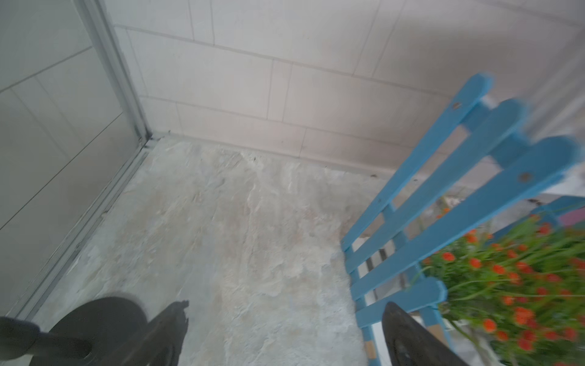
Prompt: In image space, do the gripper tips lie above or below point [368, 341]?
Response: In the camera image, the gripper tips are above point [368, 341].

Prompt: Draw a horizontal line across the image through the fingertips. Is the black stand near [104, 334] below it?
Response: Yes.

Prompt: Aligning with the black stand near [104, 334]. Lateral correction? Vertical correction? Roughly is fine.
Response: 0.22 metres to the left and 0.17 metres down.

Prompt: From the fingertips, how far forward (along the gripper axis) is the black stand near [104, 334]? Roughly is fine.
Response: Looks like 0.08 metres.

